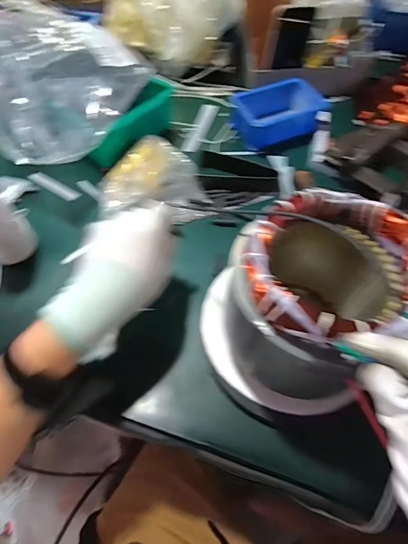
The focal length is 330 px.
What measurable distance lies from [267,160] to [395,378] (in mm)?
457

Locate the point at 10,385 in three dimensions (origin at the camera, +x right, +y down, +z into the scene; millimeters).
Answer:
(-167, 98, 273)

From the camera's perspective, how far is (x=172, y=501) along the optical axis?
1.557 ft

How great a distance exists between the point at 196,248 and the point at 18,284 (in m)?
0.255

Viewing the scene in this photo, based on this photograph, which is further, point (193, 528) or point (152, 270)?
point (193, 528)

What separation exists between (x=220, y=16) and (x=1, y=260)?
57.9cm

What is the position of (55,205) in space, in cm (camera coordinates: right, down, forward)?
(-23.7, -10.6, 50.4)

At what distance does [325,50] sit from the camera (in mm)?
616

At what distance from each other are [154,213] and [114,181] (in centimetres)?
20.3

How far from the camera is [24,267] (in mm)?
453

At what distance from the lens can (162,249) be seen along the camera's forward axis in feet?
1.100

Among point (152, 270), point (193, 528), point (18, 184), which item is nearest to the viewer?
point (152, 270)

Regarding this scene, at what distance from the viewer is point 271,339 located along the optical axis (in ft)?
0.818

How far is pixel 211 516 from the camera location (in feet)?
1.510

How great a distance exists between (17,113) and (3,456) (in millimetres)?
480

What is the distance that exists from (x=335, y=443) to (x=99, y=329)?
0.839ft

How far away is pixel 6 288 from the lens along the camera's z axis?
431 millimetres

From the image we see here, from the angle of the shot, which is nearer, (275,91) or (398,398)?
(398,398)

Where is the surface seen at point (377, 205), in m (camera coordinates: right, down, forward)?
(0.143, -0.056, 0.281)

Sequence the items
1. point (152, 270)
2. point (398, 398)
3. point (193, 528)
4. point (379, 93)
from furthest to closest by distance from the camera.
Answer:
point (379, 93) → point (193, 528) → point (152, 270) → point (398, 398)

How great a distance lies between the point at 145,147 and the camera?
1.737 feet

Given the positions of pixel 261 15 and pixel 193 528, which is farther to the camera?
pixel 261 15

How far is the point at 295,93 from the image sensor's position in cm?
60.7
